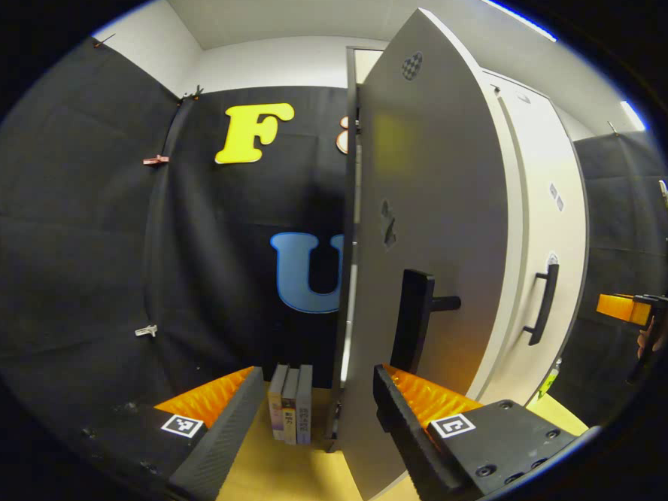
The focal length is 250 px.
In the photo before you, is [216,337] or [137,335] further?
[216,337]

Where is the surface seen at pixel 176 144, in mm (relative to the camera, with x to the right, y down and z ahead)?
(-661, -522, 769)

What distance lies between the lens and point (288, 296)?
2.801ft

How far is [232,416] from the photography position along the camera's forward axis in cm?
7.6

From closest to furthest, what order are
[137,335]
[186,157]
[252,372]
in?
1. [252,372]
2. [137,335]
3. [186,157]

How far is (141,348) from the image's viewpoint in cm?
62.9

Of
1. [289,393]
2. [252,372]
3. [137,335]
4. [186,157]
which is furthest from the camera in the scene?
[186,157]

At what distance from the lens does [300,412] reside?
1.554 feet

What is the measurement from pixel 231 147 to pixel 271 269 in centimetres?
57.1

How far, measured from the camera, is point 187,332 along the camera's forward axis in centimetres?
80.0

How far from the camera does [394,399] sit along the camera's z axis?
94 mm

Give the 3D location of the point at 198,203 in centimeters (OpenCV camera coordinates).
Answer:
(-51.4, -20.8, 79.6)

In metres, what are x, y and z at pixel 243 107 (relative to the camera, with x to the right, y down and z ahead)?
(-0.375, -0.700, 0.806)

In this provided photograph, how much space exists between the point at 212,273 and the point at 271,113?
2.523 ft

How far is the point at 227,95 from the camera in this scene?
801 millimetres

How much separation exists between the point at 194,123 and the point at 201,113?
0.066 meters

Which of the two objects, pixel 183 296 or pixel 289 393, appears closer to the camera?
pixel 289 393

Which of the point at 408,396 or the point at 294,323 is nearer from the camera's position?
the point at 408,396

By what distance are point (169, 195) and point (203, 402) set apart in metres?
0.959

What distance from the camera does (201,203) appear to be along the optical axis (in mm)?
801

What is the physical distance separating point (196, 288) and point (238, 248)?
25.0 centimetres

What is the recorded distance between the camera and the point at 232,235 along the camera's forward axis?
82.5cm

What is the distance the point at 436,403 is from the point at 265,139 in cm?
98.5
